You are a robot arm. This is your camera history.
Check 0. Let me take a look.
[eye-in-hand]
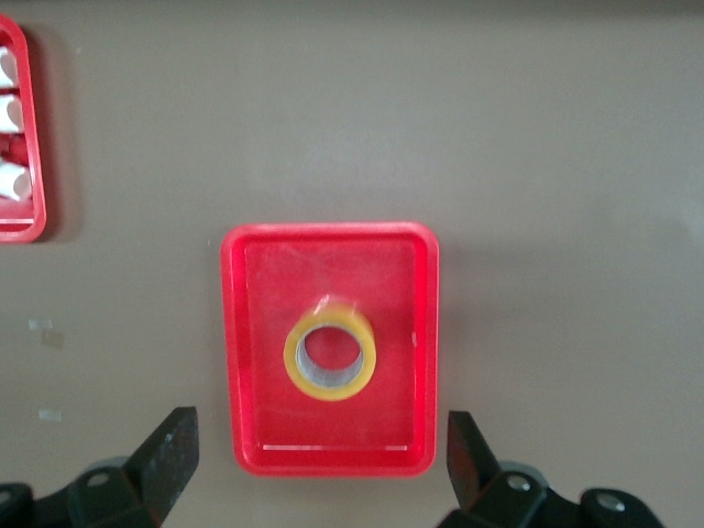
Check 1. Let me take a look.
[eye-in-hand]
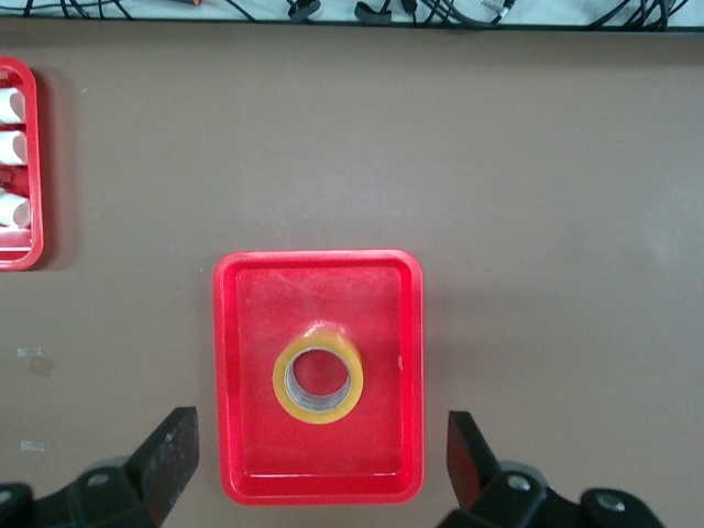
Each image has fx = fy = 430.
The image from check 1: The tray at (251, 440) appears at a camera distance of 57.8 centimeters.
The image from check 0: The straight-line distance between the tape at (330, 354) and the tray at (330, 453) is 13.9 centimeters.
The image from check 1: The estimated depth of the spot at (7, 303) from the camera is 57.0 centimeters.
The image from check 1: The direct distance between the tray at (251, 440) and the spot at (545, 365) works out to 41.1 centimeters.
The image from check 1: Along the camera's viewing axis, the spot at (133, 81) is 55.3 centimeters out.
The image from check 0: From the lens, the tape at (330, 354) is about 56.5 centimeters away.
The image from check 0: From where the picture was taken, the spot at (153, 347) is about 57.1 centimeters away.
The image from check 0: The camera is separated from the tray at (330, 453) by 57.7 centimeters.
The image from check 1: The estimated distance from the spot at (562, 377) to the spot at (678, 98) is 39.7 centimeters.
